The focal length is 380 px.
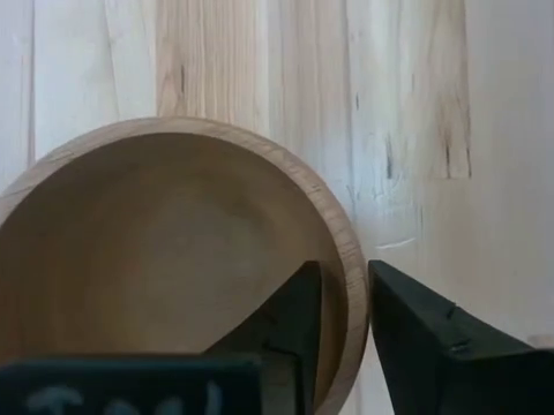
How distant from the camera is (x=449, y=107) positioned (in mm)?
156

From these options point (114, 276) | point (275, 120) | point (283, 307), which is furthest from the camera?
point (275, 120)

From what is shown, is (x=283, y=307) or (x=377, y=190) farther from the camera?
(x=377, y=190)

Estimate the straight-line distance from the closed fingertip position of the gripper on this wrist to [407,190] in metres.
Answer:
0.064

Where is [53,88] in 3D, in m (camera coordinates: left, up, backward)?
(0.083, 0.045, -0.146)

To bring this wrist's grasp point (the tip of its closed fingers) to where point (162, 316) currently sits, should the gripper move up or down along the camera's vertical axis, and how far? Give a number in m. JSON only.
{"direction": "down", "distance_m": 0.019}

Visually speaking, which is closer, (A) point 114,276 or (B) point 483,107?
(A) point 114,276

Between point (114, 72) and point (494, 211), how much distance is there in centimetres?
16.6

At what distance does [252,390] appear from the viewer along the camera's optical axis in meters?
0.036

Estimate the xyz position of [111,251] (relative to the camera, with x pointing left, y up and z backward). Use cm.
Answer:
(5.5, -1.5, -12.9)

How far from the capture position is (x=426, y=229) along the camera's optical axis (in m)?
0.154

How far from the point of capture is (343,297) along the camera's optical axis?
7.8cm

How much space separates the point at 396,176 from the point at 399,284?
80mm

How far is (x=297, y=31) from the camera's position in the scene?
153mm

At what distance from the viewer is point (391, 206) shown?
153 millimetres

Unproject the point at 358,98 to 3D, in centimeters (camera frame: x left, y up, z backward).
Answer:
(-3.4, 4.5, -15.4)

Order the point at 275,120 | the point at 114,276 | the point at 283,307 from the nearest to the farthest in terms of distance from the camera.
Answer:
the point at 283,307 → the point at 114,276 → the point at 275,120

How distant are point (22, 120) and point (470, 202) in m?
0.180

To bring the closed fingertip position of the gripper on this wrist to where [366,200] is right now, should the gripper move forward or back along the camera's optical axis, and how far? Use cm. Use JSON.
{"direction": "forward", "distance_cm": 4.5}

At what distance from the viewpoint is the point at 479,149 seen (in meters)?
0.156

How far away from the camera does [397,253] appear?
6.00 inches

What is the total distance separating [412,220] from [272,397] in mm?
131

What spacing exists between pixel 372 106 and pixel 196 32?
0.076 m

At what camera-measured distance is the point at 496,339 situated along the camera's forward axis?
0.058 metres

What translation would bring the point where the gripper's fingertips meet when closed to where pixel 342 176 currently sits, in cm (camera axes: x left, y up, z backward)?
(-0.8, 3.2, -4.4)

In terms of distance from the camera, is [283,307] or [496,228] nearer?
[283,307]

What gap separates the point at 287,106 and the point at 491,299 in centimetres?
11.9
